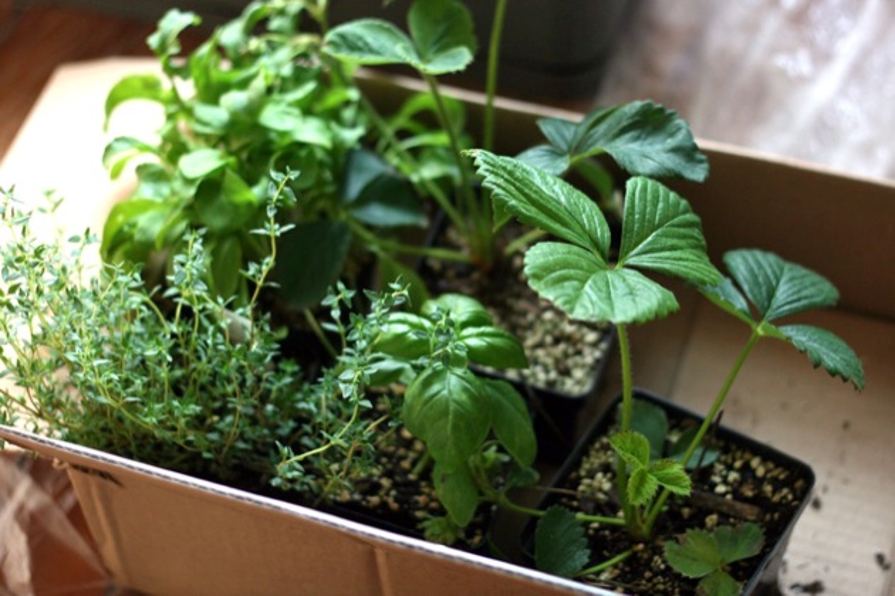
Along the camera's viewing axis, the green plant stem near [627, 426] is 664 mm out.
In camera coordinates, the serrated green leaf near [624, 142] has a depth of 677 mm.
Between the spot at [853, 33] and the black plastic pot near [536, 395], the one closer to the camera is the black plastic pot near [536, 395].
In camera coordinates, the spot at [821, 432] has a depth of 791 mm.
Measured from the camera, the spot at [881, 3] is 950 mm away.
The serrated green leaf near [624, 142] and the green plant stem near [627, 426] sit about 109 mm from each other.
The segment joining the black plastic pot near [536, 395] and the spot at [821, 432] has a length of 137 mm.
